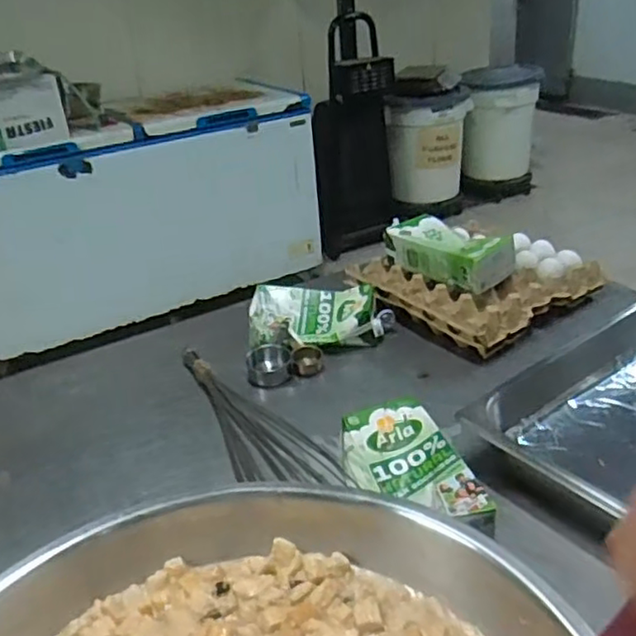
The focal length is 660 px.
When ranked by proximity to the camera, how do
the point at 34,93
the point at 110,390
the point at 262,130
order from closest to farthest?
the point at 110,390 < the point at 34,93 < the point at 262,130

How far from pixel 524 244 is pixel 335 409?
1.401 feet

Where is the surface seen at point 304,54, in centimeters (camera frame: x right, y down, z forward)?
(-5.6, -108.8, 272.7)

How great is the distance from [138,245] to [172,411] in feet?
5.50

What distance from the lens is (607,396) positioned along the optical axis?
2.638 ft

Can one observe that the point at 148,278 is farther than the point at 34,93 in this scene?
Yes

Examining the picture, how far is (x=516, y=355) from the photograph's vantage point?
0.90 meters

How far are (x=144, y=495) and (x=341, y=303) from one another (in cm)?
40.7

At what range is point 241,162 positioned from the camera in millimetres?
2452

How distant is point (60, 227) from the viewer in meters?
2.25

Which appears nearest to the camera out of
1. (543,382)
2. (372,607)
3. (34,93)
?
(372,607)

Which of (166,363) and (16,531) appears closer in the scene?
(16,531)

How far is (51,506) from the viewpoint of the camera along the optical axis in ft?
2.39

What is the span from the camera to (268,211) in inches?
100.83

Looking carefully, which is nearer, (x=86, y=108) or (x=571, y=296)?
(x=571, y=296)

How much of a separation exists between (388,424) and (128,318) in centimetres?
193.4

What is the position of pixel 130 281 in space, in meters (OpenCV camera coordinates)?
(-0.693, -0.136, 2.447)

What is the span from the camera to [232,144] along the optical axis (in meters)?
2.41

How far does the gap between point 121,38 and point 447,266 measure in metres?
2.23

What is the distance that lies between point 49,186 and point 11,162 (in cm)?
13.1

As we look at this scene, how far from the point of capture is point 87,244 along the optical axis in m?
2.30

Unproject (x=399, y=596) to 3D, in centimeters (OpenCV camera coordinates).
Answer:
(6.1, 20.8, 49.4)

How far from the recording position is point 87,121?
222.4cm
